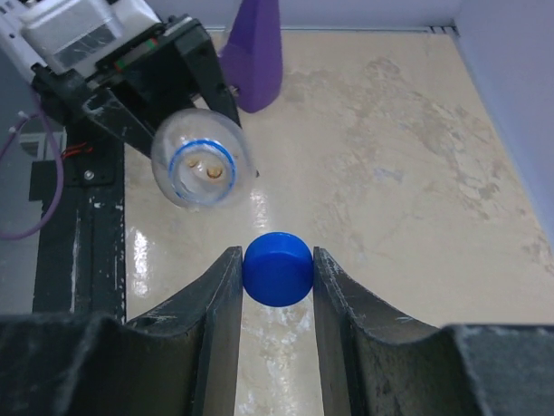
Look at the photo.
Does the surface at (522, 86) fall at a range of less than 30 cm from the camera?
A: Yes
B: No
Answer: B
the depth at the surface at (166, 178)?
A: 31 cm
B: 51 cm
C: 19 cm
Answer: C
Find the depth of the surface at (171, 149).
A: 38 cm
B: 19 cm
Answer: B
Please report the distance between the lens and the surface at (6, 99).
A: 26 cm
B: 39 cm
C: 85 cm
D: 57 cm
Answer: D
